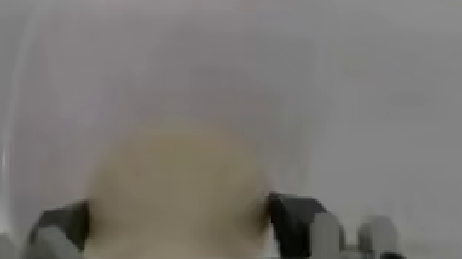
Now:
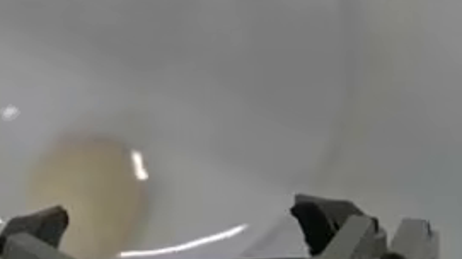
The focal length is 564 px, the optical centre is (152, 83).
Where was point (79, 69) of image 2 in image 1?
[325, 198]
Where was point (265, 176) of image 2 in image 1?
out of view
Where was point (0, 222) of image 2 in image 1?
out of view
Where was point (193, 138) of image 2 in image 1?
out of view
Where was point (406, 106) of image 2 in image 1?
out of view
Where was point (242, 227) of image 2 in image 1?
out of view
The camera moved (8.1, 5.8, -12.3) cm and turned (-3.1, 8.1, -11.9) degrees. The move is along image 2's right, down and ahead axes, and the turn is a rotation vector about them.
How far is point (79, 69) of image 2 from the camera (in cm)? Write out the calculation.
In image 1: (325, 198)
Lens distortion: small
With the camera's turn undone = (325, 198) rotated by (3.1, -8.1, 11.9) degrees = (217, 188)
Shift in x = 217 - 79 = 138 px
Pixels from centre = 217 - 152 = 65 px
Depth = (focal length · move right - pixels from centre · move ahead) / shift = (564 · 8.1 - 65 · (-12.3)) / 138 = (4568.4 - (-799.5)) / 138 = 5367.9 / 138 = 38.9 cm
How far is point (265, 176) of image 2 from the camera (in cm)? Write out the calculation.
In image 1: out of view, so can't triangulate
Depth by eye ≈ 40.6 cm
